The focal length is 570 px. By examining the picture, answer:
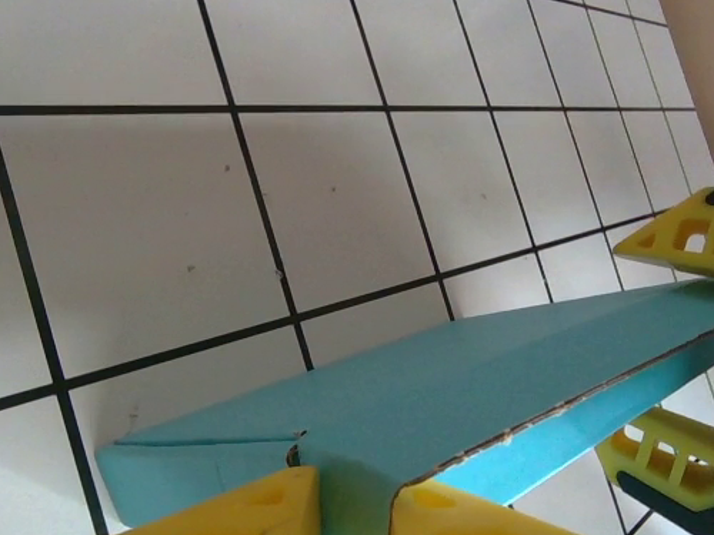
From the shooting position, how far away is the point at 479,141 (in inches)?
14.70

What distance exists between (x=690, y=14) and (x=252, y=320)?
68.6cm

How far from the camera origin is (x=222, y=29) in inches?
10.52

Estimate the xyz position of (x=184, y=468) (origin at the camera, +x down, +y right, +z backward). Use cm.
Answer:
(5.0, -4.3, -13.6)

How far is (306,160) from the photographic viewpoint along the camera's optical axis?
0.916 ft

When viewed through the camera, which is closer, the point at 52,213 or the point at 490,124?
the point at 52,213

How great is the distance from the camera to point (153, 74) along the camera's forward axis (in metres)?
0.24

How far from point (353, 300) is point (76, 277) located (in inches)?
4.96

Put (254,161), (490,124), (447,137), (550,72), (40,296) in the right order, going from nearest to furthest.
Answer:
(40,296)
(254,161)
(447,137)
(490,124)
(550,72)

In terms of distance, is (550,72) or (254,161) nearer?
(254,161)

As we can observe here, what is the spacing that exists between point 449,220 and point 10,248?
22.7 cm

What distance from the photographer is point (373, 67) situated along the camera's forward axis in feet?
1.07

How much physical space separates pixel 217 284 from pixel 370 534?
6.42 inches

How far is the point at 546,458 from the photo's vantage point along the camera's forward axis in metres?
0.12

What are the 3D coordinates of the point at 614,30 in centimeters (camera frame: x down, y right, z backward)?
(-22.9, 24.9, -55.8)

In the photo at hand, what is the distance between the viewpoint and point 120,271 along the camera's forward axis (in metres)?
0.21

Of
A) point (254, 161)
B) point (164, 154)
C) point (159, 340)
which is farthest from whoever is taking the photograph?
point (254, 161)

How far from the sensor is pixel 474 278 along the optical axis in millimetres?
337

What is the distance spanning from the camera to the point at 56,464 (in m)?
0.18

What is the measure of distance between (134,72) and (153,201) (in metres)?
0.06

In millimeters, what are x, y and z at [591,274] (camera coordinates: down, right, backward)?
(6, 173, -421)

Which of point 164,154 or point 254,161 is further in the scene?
point 254,161

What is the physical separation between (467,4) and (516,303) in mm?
214
